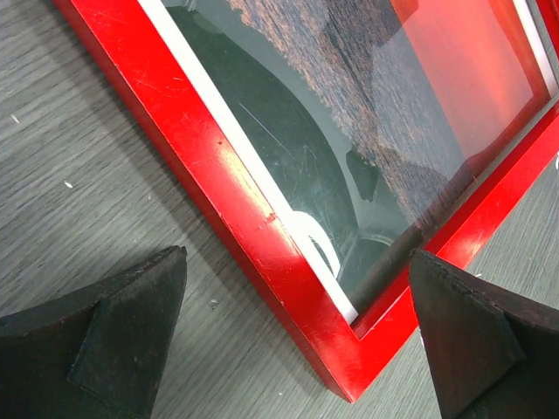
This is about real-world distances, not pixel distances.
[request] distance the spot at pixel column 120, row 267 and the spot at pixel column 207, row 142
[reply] 57 millimetres.
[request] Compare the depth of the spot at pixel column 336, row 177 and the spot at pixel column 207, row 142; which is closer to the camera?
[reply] The spot at pixel column 207, row 142.
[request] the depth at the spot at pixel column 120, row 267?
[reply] 144 millimetres.
